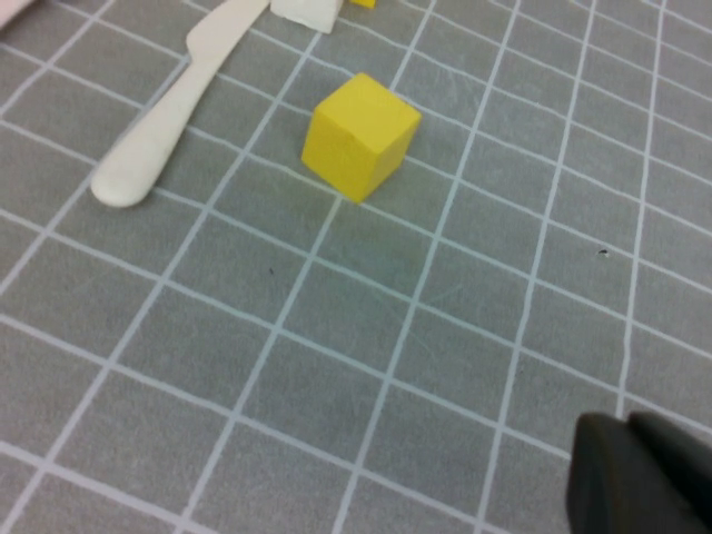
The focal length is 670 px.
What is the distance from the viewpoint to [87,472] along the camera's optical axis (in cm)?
22.4

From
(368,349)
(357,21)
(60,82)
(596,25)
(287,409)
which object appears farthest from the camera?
(596,25)

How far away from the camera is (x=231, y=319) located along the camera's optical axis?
26.5cm

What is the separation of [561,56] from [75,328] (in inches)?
12.54

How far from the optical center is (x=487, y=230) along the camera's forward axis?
323mm

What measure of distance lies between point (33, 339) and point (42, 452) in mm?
41

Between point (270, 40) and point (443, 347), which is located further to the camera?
point (270, 40)

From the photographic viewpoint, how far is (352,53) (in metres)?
0.36

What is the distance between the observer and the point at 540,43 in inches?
16.20

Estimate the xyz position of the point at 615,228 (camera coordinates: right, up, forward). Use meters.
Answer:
(0.133, 0.027, 0.345)

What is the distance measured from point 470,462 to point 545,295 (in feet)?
0.30

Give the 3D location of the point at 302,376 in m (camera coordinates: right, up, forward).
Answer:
(-0.020, -0.037, 0.260)

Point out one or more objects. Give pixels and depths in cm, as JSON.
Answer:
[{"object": "yellow cube", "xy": [362, 136], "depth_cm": 28.6}]

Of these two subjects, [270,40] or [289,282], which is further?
[270,40]

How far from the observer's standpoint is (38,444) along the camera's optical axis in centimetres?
22.5

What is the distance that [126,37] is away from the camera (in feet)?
1.08

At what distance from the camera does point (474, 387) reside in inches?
10.87

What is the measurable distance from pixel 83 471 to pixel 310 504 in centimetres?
7.6
